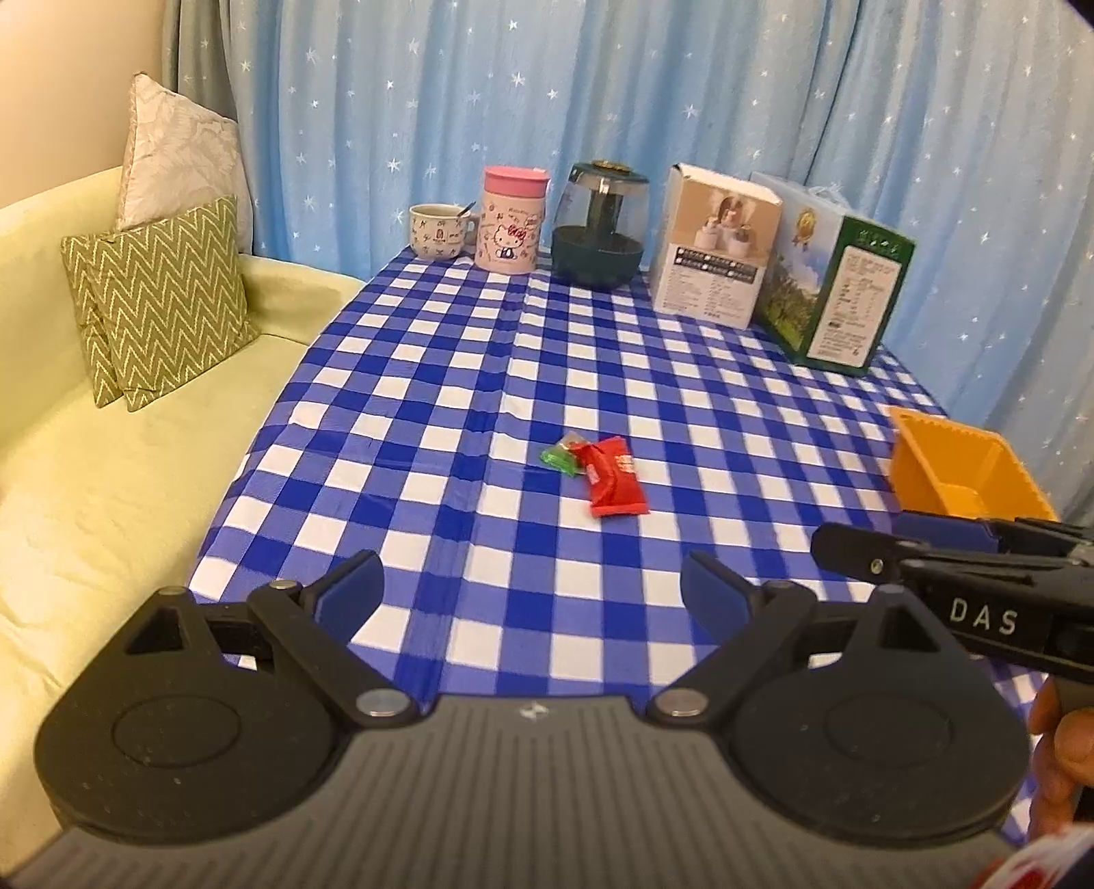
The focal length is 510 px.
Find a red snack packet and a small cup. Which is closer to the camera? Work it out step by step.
Red snack packet: pixel (609, 464), depth: about 34.9 cm
Small cup: pixel (442, 232), depth: about 63.7 cm
Comparison: 34.9 < 63.7
Answer: red snack packet
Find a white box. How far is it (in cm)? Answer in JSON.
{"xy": [719, 223], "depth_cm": 55.5}
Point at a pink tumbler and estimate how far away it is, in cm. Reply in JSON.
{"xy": [514, 193], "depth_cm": 60.1}
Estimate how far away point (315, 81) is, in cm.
86.5
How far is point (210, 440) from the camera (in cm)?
80.3
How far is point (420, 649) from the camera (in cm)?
24.8
